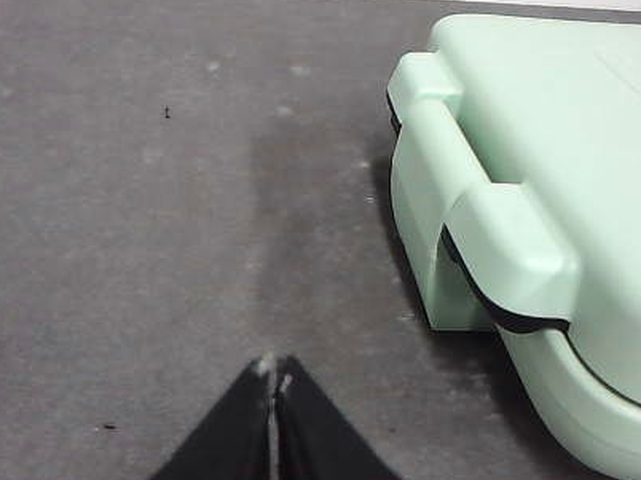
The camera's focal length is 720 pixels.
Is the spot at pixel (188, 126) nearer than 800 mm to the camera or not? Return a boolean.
true
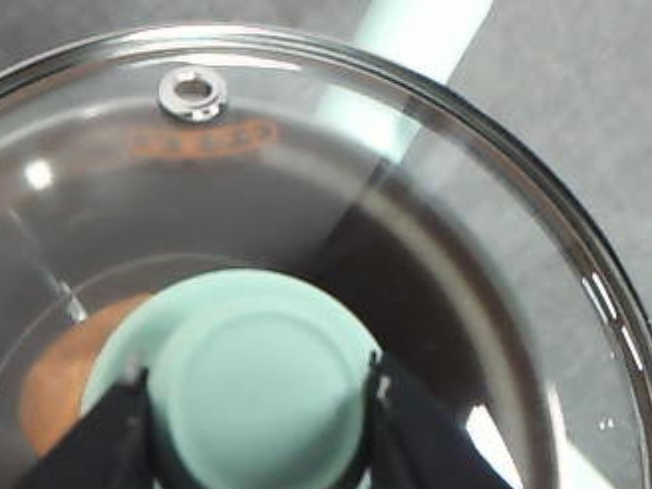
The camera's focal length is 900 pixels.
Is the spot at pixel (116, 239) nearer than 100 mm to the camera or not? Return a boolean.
false
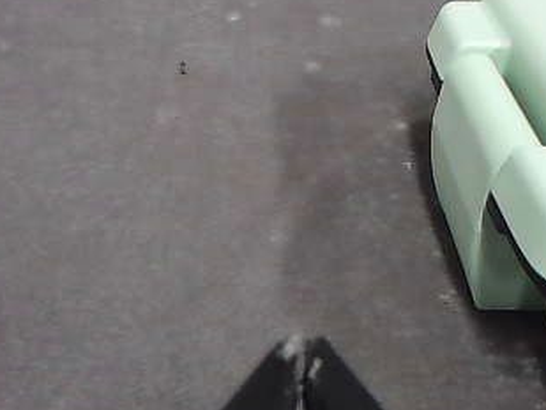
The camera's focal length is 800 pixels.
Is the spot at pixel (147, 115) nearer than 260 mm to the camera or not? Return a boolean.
false
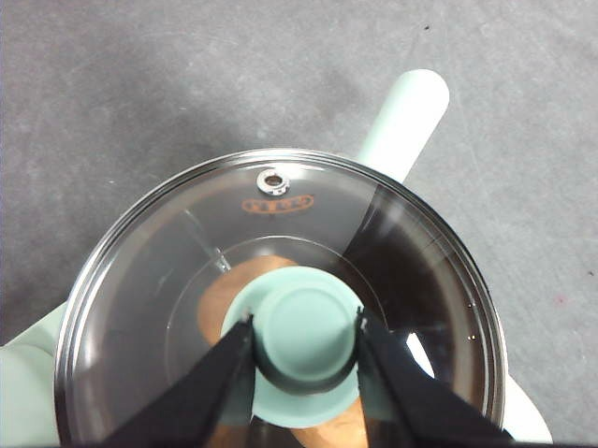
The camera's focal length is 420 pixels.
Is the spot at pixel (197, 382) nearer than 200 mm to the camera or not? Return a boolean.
true
